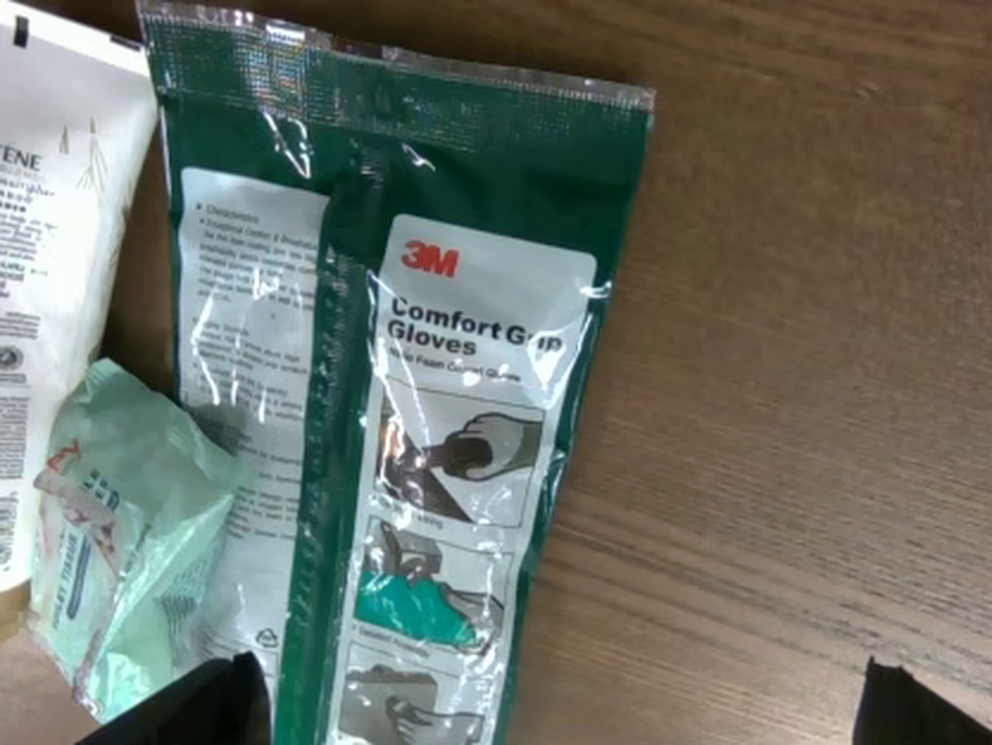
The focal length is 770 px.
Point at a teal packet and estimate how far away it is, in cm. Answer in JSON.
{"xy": [139, 479], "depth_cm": 23.9}
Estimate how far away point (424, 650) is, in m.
0.259
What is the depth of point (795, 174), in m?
0.213
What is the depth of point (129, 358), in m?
0.268
